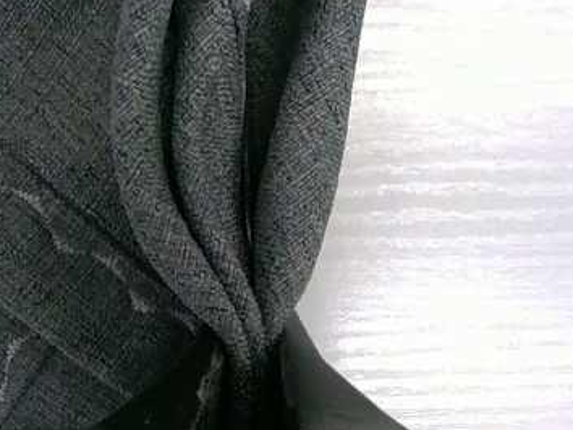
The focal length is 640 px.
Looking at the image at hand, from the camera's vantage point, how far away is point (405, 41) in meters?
0.153

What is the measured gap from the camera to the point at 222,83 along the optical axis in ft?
0.405

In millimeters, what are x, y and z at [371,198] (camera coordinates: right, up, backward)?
(20, 4, -155)

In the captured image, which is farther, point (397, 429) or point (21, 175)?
point (21, 175)

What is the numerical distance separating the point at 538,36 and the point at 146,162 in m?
0.100

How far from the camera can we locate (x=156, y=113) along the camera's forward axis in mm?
119

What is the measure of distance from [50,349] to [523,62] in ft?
0.430

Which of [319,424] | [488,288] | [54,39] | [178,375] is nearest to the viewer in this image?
[319,424]

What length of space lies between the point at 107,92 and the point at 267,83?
36 millimetres

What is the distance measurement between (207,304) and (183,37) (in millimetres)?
51

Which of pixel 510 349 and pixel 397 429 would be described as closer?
pixel 397 429

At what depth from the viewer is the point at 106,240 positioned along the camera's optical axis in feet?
0.466

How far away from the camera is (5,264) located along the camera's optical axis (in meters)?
0.140

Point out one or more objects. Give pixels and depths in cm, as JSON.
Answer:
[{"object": "napkin", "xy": [216, 144], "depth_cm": 12.3}]

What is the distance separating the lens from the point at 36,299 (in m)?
0.141

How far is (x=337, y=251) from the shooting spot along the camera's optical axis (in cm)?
15.6

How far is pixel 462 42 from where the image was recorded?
0.506ft

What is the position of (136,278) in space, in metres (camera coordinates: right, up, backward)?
(-0.034, -0.015, -0.143)
